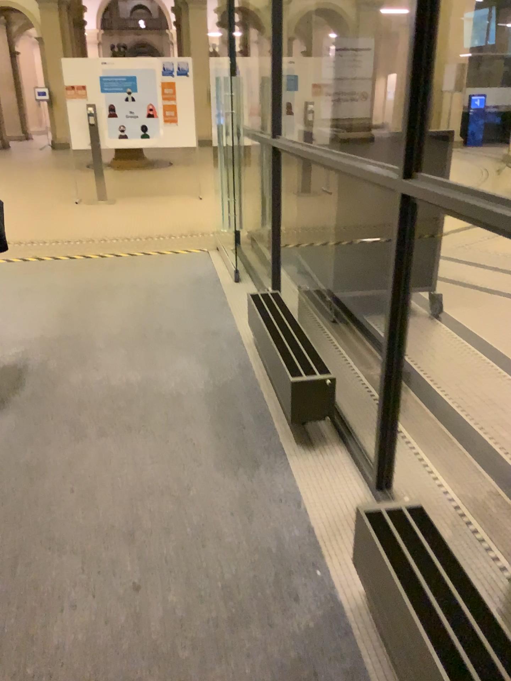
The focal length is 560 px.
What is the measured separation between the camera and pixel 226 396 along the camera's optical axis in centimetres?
283

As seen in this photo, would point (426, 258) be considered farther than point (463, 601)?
Yes

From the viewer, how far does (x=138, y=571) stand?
177 cm

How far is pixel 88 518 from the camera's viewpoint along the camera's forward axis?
6.56 feet

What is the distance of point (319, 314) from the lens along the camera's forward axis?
3332mm

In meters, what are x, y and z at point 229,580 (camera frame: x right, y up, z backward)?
(-0.08, -0.76, -1.74)

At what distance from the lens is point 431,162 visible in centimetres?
368

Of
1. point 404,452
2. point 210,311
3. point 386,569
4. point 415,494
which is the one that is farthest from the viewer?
point 210,311

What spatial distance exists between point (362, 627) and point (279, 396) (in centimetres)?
133

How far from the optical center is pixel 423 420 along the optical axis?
2508mm

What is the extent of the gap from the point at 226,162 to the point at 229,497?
3.03m

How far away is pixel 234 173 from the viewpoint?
175 inches

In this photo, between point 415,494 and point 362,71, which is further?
point 362,71

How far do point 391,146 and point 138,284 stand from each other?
7.27 feet

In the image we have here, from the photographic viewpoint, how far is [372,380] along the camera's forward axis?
250 centimetres

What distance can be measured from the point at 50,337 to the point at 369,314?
211 cm

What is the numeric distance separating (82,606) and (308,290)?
8.04 feet

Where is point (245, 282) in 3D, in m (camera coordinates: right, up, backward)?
(-0.08, 0.41, -4.50)

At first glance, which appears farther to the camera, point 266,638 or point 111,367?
point 111,367

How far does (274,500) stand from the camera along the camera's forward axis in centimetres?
209

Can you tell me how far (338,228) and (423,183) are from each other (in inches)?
85.3

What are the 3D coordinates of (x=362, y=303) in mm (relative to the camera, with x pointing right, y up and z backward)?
(771, 214, -4039)

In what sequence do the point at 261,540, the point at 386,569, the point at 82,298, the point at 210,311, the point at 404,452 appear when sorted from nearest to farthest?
the point at 386,569, the point at 261,540, the point at 404,452, the point at 210,311, the point at 82,298
